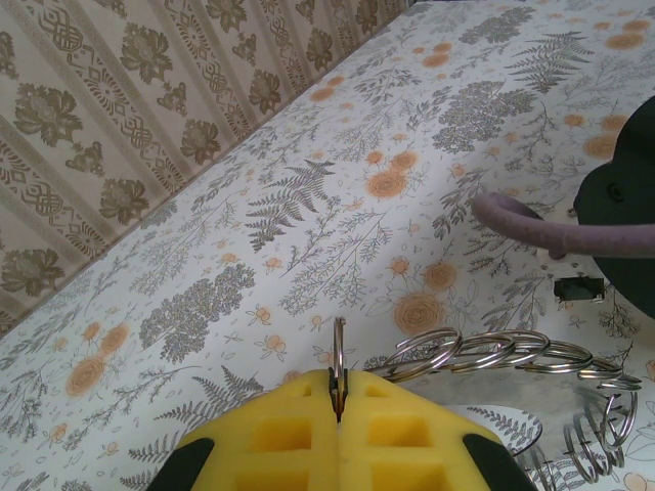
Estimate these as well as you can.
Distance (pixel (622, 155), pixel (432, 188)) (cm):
31
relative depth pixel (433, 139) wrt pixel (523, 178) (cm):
8
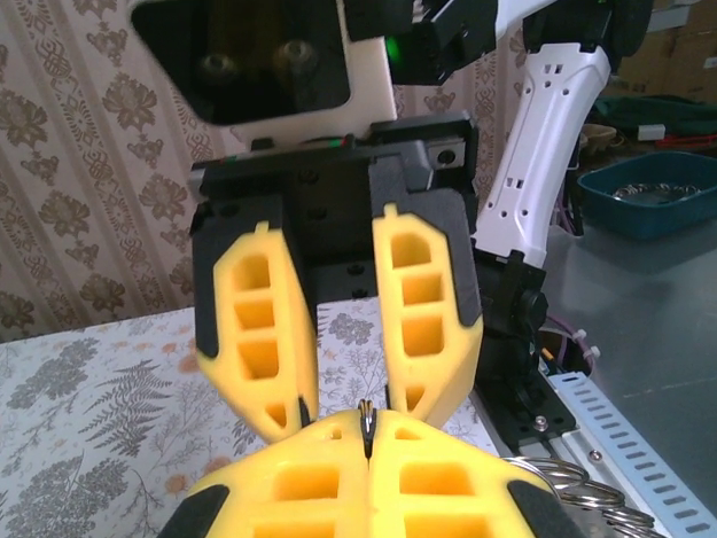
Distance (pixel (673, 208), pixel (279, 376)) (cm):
72
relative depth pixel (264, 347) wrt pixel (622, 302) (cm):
-45
